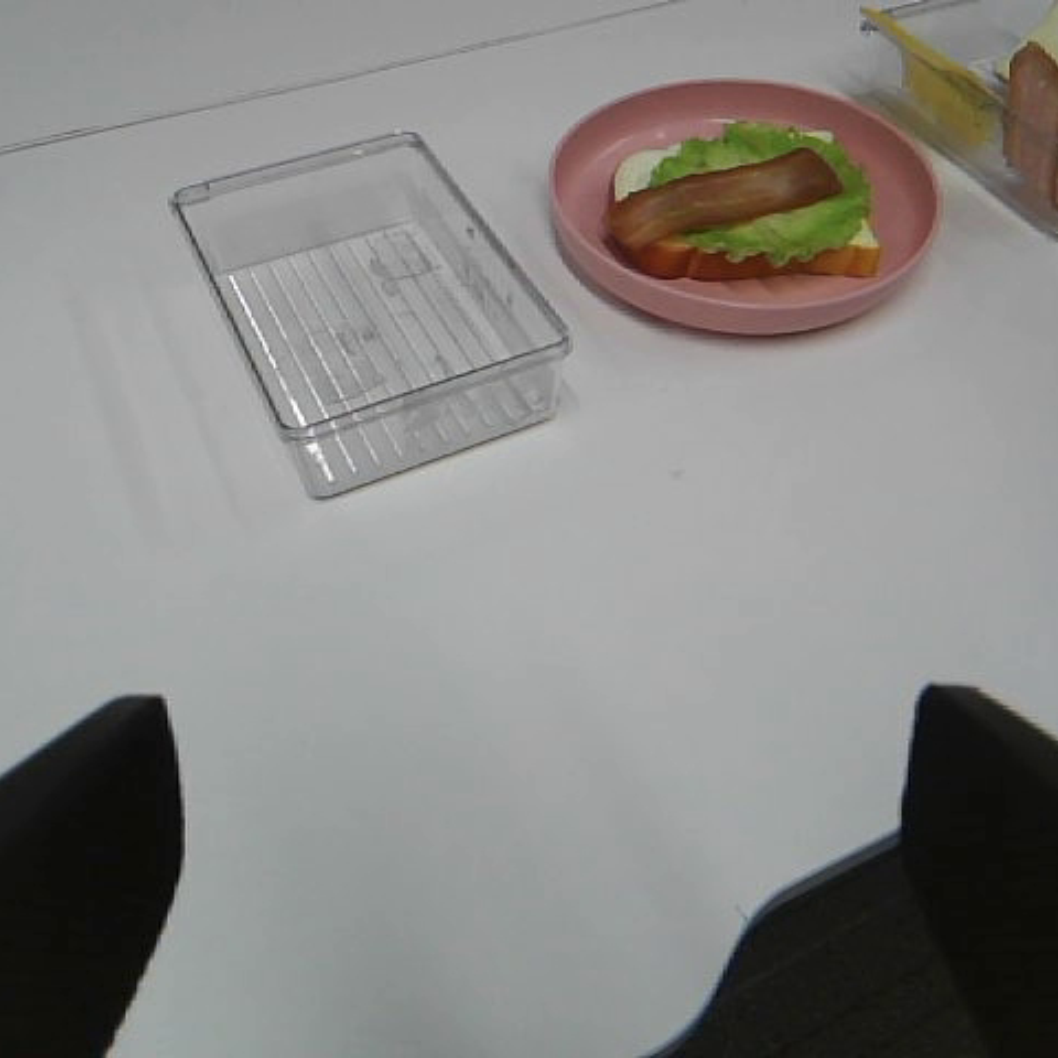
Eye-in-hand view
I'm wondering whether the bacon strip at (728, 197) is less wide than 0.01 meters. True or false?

False.

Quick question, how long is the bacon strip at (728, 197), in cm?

Roughly 12.0 centimeters.

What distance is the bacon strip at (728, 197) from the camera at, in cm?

Roughly 56.0 centimeters.

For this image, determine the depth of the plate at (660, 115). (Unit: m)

Roughly 0.643 meters.

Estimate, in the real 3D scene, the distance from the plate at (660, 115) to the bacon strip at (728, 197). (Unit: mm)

Roughly 112 millimeters.

